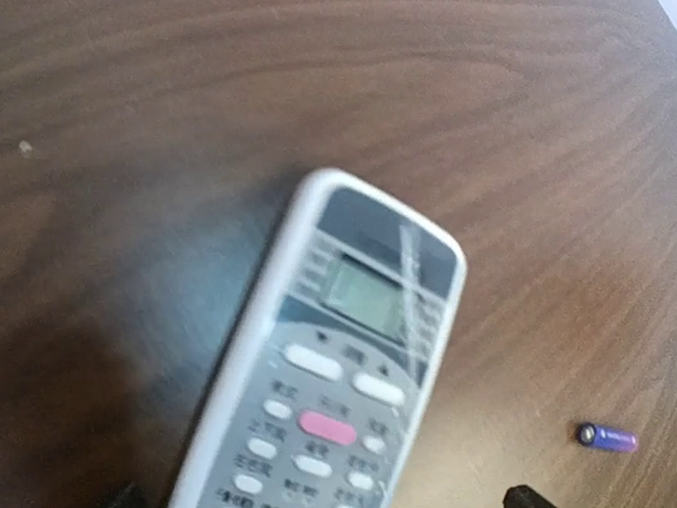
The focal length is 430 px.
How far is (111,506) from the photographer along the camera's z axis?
0.072 m

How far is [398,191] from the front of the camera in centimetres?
14.4

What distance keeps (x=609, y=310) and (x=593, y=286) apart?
0.056 ft

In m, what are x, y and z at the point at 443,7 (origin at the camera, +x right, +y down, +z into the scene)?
(0.051, -0.120, 0.185)

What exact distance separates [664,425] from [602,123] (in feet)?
0.603

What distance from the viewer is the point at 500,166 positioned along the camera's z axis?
170 millimetres

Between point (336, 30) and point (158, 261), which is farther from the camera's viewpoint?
point (336, 30)

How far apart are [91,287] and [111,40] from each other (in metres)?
0.080

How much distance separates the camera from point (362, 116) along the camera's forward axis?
0.146 metres

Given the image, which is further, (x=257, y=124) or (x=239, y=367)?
(x=257, y=124)

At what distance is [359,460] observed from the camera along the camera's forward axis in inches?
3.89

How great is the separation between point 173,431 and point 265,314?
40mm

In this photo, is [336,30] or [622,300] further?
[622,300]

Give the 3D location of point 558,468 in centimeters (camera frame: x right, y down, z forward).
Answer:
(9.3, 8.6, 14.9)

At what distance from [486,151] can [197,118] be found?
0.112 metres

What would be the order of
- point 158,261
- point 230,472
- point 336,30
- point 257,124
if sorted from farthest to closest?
1. point 336,30
2. point 257,124
3. point 158,261
4. point 230,472

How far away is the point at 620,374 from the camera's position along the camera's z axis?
17.9 centimetres

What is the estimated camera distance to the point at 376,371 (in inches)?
4.20

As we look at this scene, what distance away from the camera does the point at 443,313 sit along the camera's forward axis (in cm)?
11.9

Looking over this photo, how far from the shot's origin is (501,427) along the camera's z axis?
141 millimetres

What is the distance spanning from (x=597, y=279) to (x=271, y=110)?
16.4cm

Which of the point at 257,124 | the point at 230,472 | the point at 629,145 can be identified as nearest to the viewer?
the point at 230,472

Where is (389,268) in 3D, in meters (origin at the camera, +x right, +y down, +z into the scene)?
(0.014, 0.004, 0.116)
